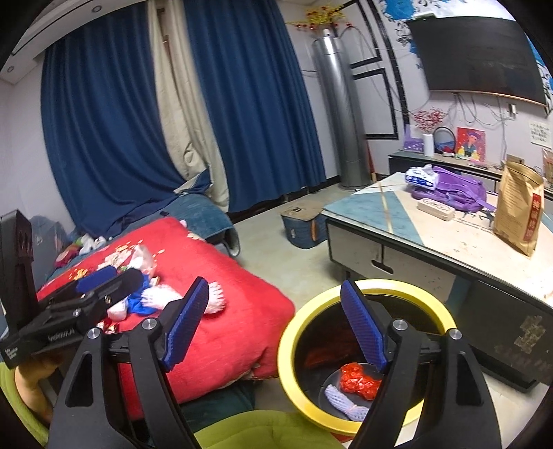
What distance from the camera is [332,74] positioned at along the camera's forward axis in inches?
69.85

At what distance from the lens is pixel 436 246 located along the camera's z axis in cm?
49.3

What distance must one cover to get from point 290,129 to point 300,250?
1.350m

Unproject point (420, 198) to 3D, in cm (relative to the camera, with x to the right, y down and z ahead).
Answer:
(62.8, -12.2, 75.2)

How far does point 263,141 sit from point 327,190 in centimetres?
96.5

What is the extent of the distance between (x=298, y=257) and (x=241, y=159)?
1132 millimetres

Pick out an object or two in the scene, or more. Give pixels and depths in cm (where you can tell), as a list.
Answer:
- purple backpack (452,189): 65.9 cm
- low table (449,241): 48.2 cm
- red wrapper (356,378): 36.0 cm
- yellow-rimmed bin (285,349): 27.3 cm
- foam net (345,402)
- brown paper bag (518,210)

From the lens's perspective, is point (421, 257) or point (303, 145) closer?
point (421, 257)

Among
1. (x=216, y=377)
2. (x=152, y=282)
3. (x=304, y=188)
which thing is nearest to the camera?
(x=216, y=377)

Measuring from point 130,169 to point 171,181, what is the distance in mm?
414

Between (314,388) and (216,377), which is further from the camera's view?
(314,388)

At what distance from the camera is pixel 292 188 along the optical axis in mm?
2298

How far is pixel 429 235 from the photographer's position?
0.545m

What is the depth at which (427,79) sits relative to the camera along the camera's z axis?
1.164m

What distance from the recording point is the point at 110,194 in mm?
1370

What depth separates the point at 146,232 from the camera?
67.7cm

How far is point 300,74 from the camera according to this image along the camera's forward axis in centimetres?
184.7

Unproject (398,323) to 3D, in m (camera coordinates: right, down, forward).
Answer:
(0.053, 0.041, 0.072)
